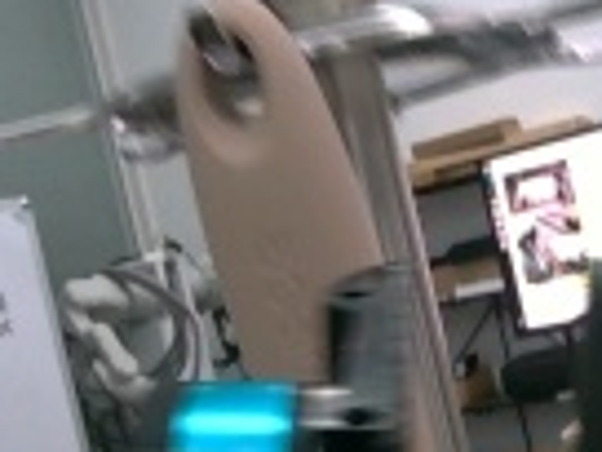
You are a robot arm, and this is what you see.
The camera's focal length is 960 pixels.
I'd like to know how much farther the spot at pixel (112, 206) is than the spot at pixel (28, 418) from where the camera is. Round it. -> 1.4 m
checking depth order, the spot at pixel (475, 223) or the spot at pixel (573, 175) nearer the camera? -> the spot at pixel (573, 175)
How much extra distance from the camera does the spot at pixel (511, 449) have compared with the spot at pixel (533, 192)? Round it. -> 1.4 m
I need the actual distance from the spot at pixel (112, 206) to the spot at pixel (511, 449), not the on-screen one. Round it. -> 1.8 m
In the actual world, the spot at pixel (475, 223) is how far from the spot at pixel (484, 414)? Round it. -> 0.7 m
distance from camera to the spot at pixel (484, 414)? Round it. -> 3.3 m
